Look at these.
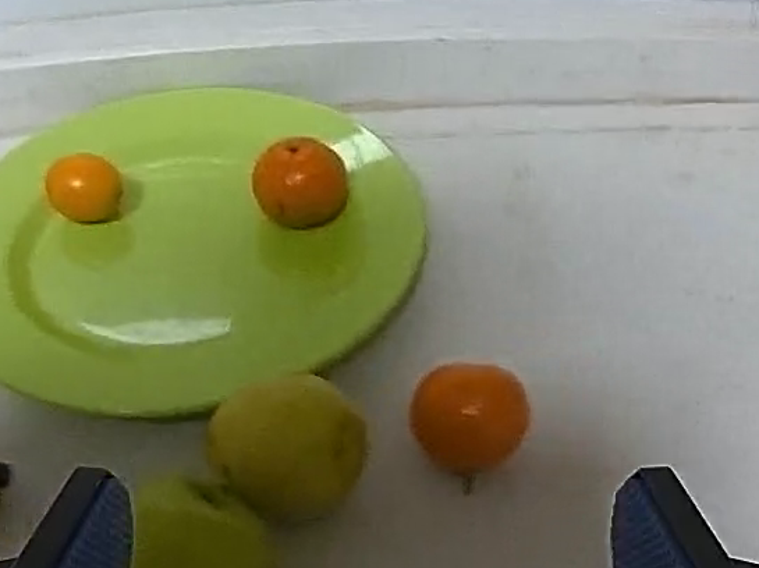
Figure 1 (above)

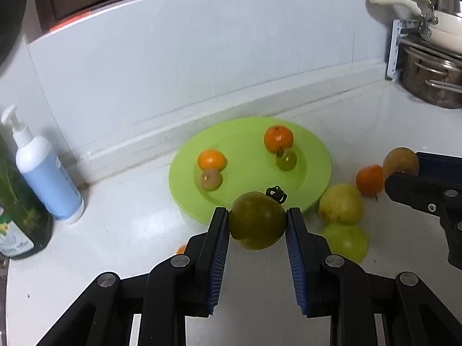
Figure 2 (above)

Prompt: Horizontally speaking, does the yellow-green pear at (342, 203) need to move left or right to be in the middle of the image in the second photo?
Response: left

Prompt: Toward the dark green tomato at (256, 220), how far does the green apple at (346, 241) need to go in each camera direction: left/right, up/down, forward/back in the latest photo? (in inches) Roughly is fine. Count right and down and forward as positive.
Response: (-3, -2, -4)

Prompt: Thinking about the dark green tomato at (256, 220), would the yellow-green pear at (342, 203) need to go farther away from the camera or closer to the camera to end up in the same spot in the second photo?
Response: closer

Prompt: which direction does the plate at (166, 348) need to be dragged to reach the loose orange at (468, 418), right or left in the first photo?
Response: right

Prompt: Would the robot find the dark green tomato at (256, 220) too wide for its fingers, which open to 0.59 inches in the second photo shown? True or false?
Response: True.

